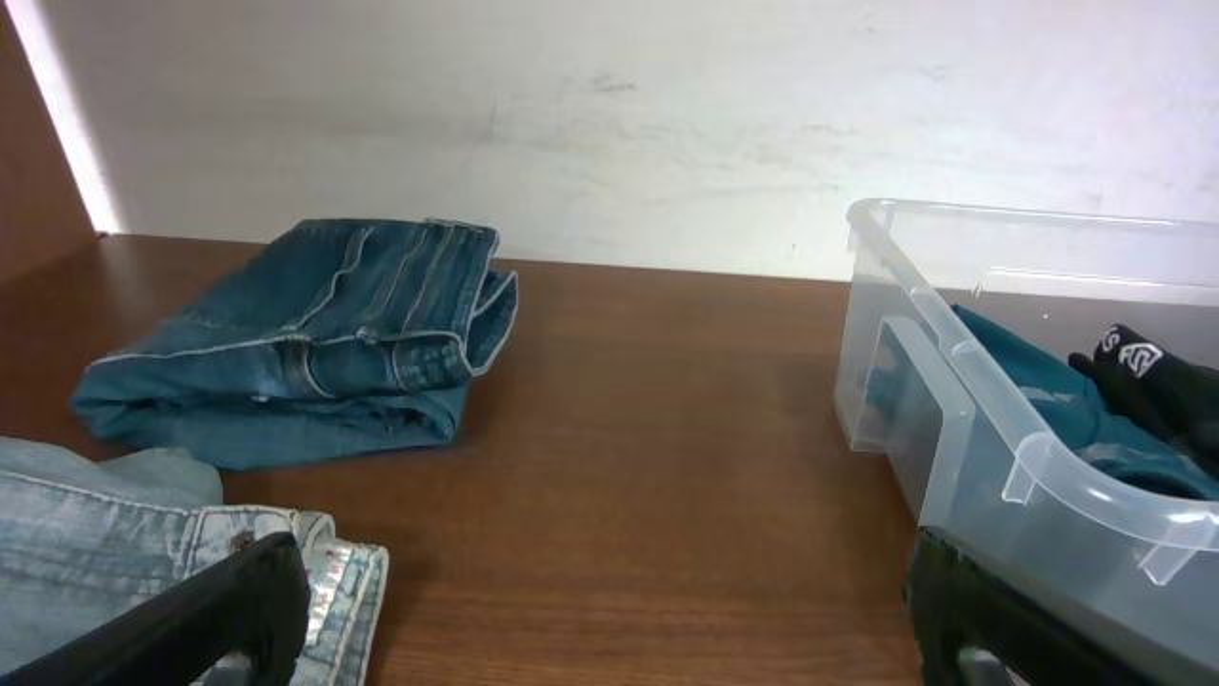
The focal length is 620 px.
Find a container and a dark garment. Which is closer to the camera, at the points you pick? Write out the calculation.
Container: pixel (1059, 275), depth ≈ 41.2 cm
Dark garment: pixel (1162, 391), depth ≈ 32.5 cm
Compare the depths: 32.5 < 41.2
Closer: dark garment
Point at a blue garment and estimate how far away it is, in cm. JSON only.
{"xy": [311, 368], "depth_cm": 34.7}
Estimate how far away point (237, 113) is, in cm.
58.1
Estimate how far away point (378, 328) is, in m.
0.369
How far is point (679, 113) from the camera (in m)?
0.553
